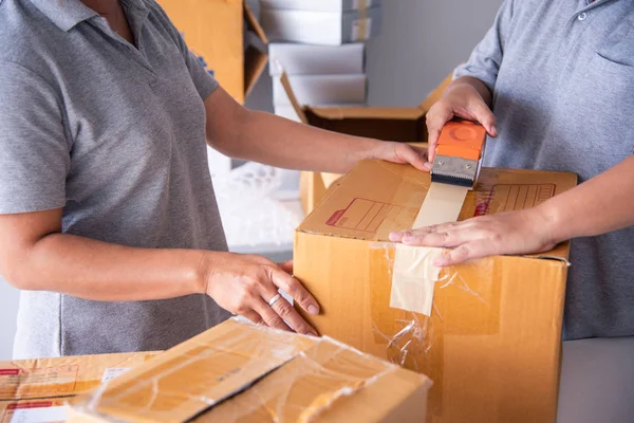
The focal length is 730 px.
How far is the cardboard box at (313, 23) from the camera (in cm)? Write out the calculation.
Endpoints: (260, 22), (380, 26)
Actual size ≈ 35.2 cm
Size in pixels = √((380 - 260)² + (26 - 22)²) = 120 px
Depth = focal length × actual size / size in pixels = 730 × 35.2 / 120 = 214.1 cm
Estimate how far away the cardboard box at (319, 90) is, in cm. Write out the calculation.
Endpoints: (273, 90), (366, 89)
Actual size ≈ 28.9 cm
Size in pixels = √((366 - 273)² + (90 - 89)²) = 93 px
Depth = focal length × actual size / size in pixels = 730 × 28.9 / 93 = 226.8 cm
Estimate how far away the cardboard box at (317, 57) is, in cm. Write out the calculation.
Endpoints: (269, 59), (364, 59)
Actual size ≈ 28.7 cm
Size in pixels = 364 - 269 = 95 px
Depth = focal length × actual size / size in pixels = 730 × 28.7 / 95 = 220.5 cm
